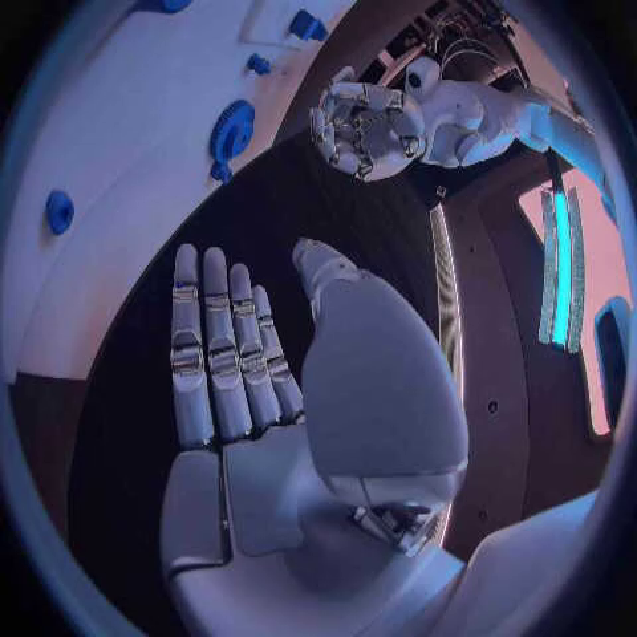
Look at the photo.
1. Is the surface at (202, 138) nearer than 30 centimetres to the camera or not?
Yep
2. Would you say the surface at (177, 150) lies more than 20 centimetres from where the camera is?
Nope
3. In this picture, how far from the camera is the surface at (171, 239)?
Approx. 16.1 centimetres
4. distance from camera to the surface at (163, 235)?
Approx. 14.4 centimetres
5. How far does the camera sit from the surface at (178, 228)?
Approx. 16.5 centimetres
